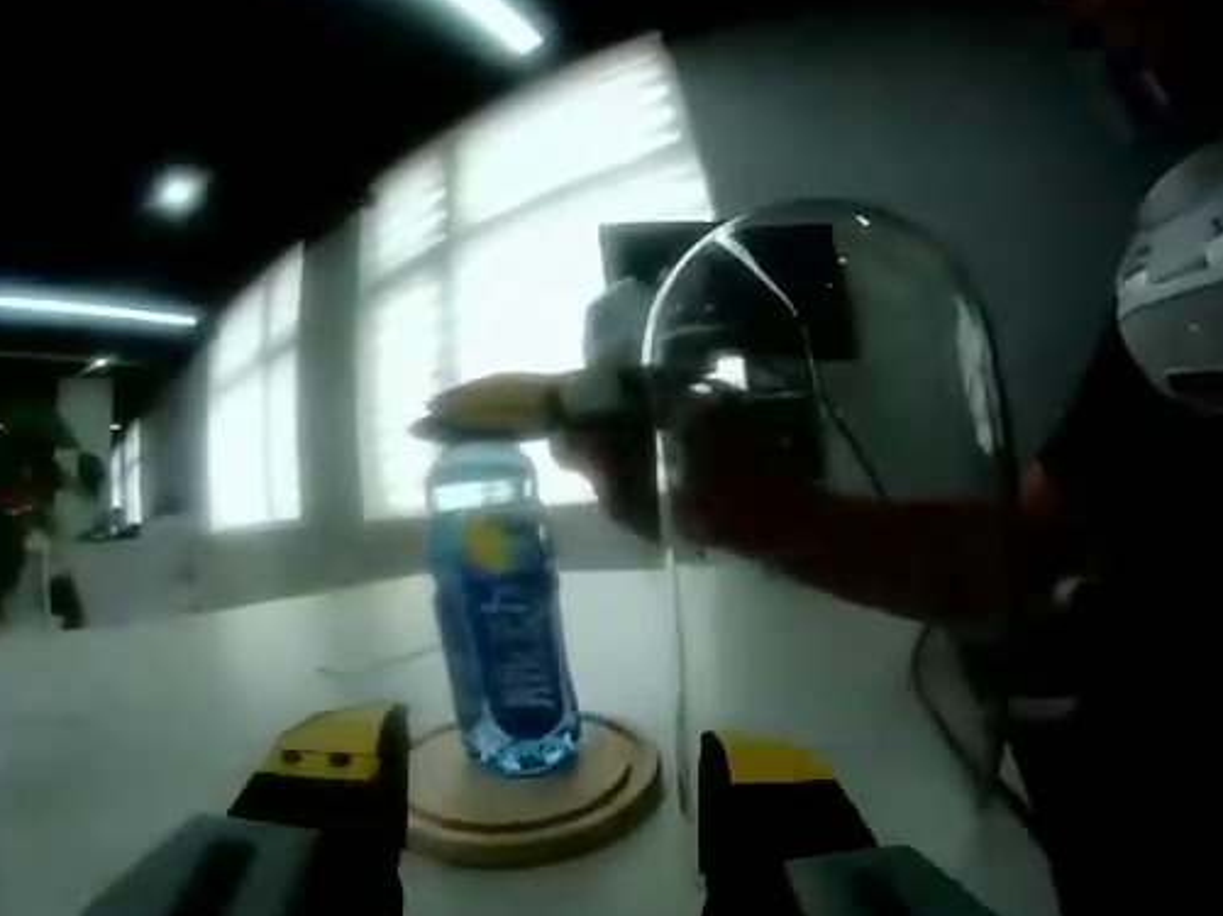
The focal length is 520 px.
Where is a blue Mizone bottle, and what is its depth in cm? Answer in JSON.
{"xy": [491, 558], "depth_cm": 24.9}
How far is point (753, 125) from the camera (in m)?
1.34
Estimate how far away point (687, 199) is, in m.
1.52
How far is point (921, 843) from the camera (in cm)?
15.5
